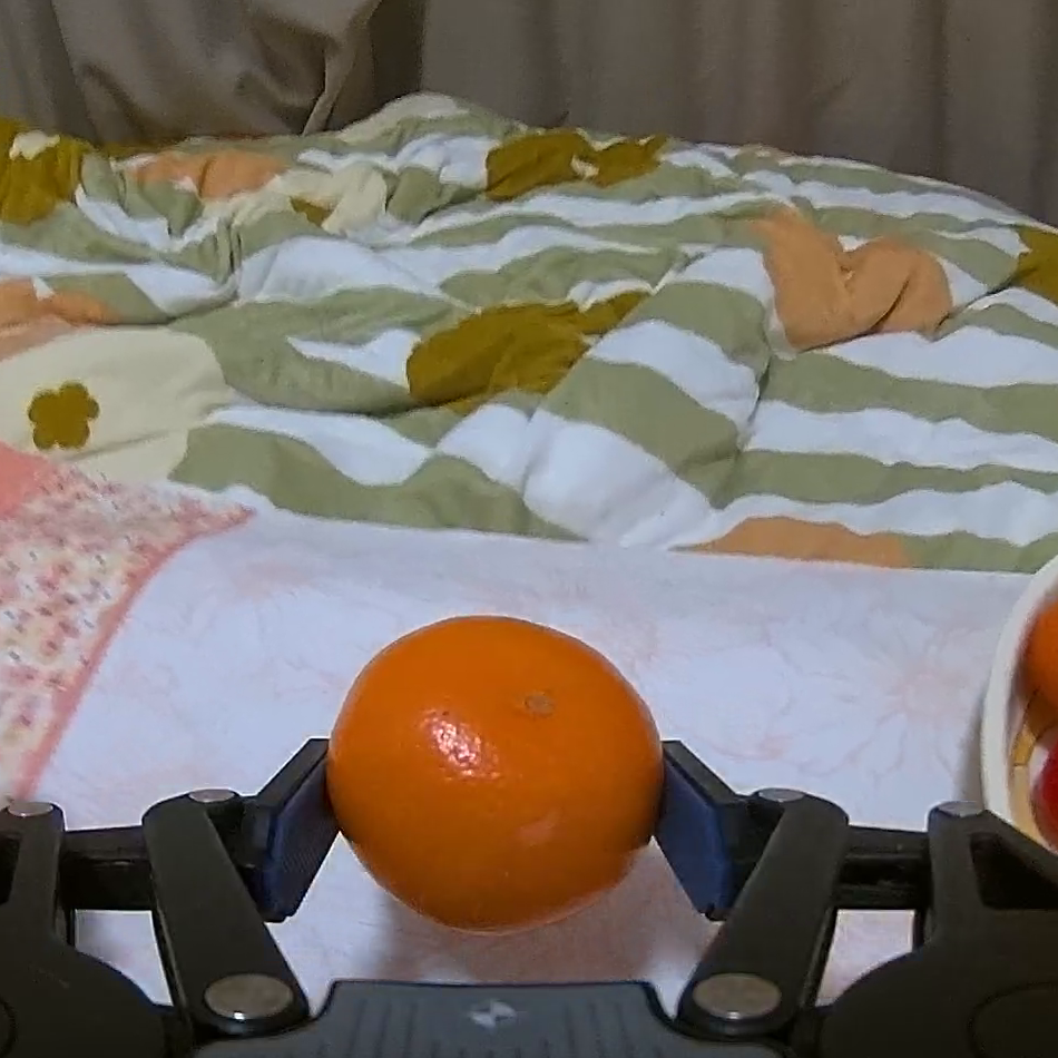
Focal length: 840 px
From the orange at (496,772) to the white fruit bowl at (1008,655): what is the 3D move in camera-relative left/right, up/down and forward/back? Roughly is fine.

Right: 13 cm; up: 0 cm; forward: 7 cm.

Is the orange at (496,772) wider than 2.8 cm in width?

Yes.

